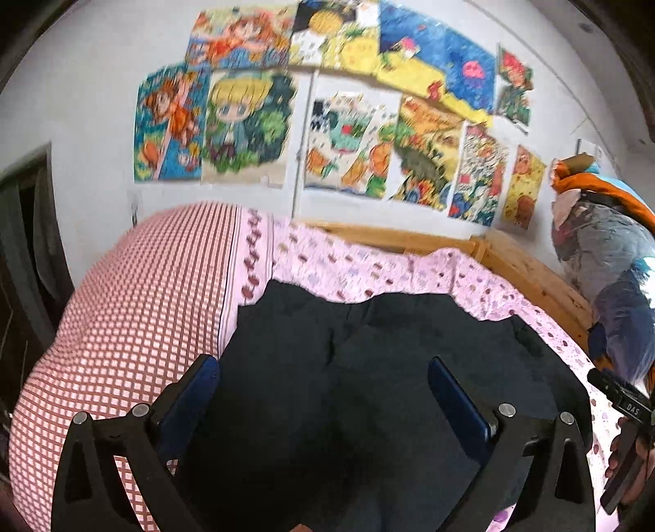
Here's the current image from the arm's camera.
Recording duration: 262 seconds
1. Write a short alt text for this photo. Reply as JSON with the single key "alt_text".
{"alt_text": "Black gripper jaws over a dark cloth spread on a pink patterned bed, with colourful pictures on the wall behind"}
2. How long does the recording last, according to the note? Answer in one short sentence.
The recording lasts 262 seconds.
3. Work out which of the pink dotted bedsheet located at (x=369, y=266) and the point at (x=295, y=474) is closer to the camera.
the point at (x=295, y=474)
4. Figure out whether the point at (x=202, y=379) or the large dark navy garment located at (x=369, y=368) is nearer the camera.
Should be the point at (x=202, y=379).
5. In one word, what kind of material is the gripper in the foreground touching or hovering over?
Fabric
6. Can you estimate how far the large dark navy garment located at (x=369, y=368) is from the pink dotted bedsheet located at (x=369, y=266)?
Estimated: 13.9 in.
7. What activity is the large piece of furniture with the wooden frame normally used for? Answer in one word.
Sleeping
